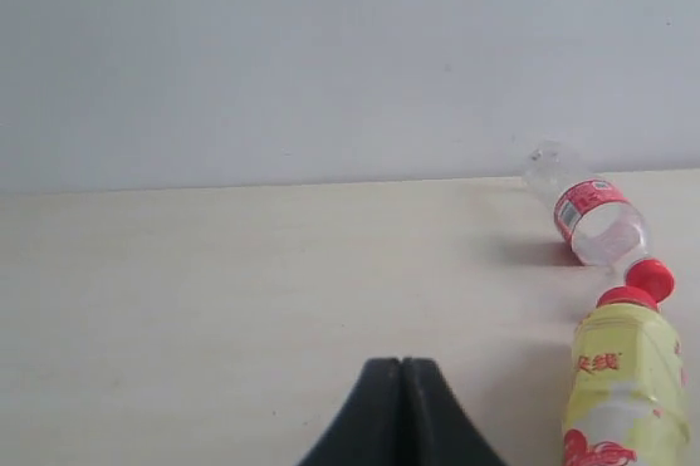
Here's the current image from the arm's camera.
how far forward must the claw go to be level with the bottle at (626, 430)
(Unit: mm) 146mm.
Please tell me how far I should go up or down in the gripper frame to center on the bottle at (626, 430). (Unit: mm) 117mm down.
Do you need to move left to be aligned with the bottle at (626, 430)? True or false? False.
